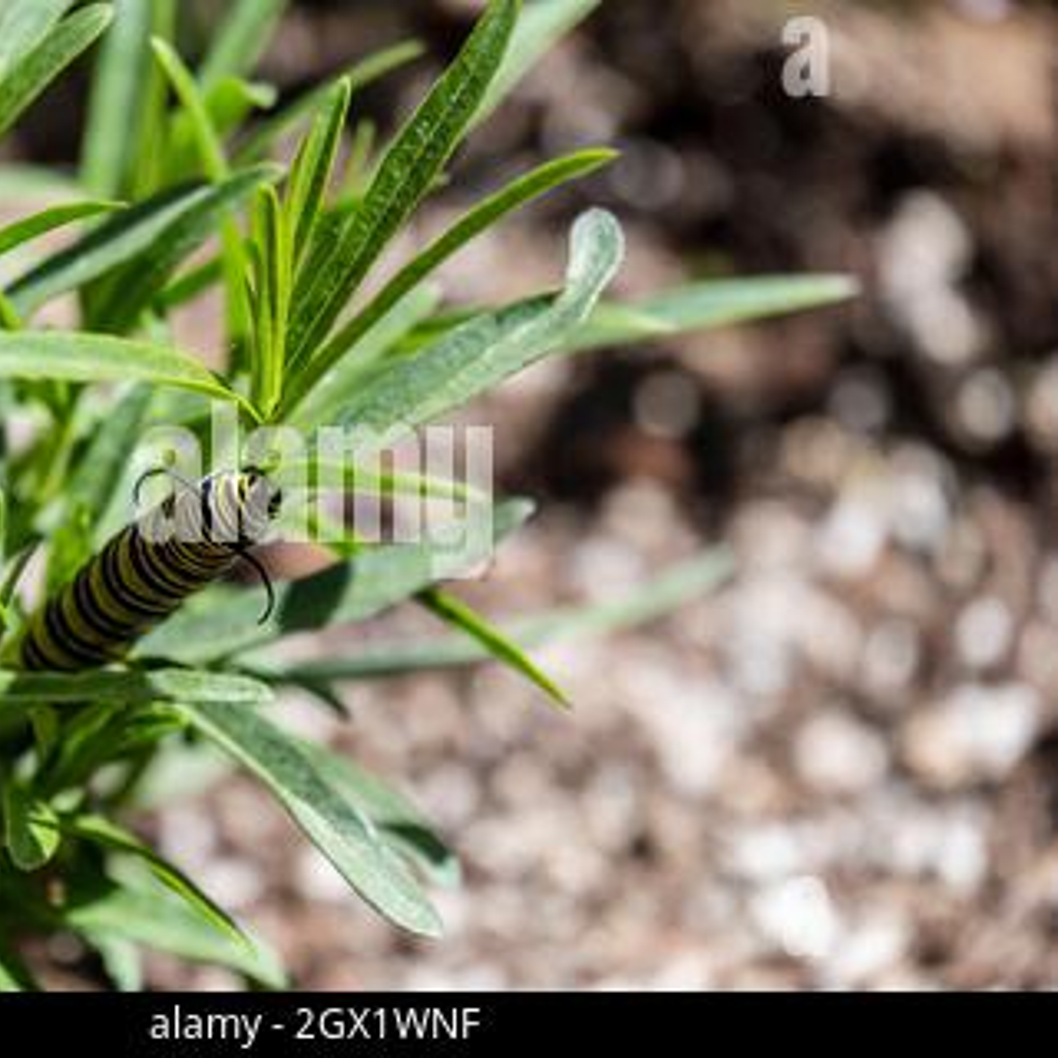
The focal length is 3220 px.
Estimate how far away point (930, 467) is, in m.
0.574
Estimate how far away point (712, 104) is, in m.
0.585
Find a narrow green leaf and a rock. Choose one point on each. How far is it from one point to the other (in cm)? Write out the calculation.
Narrow green leaf: pixel (517, 629), depth ≈ 47.2 cm
Rock: pixel (973, 735), depth ≈ 53.9 cm
Difference in the image plane ≈ 8.3 cm
Depth difference = 53.9 - 47.2 = 6.7 cm
Total distance = √(difference in the image plane² + depth difference²) = √(8.3² + 6.7²) = 10.7 cm
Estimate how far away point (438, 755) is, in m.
0.533
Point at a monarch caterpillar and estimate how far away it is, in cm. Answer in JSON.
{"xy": [153, 570], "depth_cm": 35.3}
